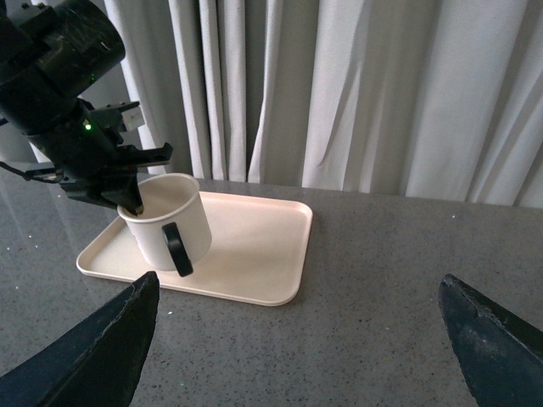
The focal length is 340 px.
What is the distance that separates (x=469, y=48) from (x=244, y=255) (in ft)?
1.377

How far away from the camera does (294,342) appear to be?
0.362 meters

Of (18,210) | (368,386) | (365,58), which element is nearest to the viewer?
(368,386)

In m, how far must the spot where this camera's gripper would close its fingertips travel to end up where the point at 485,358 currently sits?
0.050

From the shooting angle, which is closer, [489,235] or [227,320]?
[227,320]

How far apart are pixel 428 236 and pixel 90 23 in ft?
1.648

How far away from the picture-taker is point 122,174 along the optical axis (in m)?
0.345

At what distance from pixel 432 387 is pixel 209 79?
0.519m

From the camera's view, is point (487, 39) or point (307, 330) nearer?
point (307, 330)

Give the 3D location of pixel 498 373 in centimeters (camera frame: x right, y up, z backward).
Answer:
(5.2, -3.8, -7.7)

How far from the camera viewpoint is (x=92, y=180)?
333 mm

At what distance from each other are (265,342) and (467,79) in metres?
0.449

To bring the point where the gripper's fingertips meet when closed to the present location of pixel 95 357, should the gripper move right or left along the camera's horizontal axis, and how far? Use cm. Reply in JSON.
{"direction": "left", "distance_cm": 4.4}

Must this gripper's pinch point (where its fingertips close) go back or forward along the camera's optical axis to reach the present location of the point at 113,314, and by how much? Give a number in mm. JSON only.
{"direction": "back", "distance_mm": 23}

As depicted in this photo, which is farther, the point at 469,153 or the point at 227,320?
the point at 469,153

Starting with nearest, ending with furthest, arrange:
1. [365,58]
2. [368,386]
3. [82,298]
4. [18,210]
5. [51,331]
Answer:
[368,386] → [51,331] → [82,298] → [365,58] → [18,210]

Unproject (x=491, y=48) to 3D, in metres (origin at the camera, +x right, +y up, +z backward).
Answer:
(0.292, 0.211, -0.444)

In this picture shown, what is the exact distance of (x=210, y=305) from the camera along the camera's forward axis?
405 mm

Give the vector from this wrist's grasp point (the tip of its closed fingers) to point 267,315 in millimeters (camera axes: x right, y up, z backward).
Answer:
(-13, -103, -294)

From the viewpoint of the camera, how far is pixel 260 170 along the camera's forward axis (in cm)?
64.9

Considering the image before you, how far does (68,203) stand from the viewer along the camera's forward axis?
0.610 metres

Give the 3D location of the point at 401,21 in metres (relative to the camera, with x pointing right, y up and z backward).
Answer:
(0.182, 0.261, -0.469)

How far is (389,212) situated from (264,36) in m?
0.353

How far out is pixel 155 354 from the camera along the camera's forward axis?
1.148ft

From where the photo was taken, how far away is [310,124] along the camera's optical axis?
0.567m

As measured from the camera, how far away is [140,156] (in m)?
0.346

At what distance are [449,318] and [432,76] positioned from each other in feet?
1.649
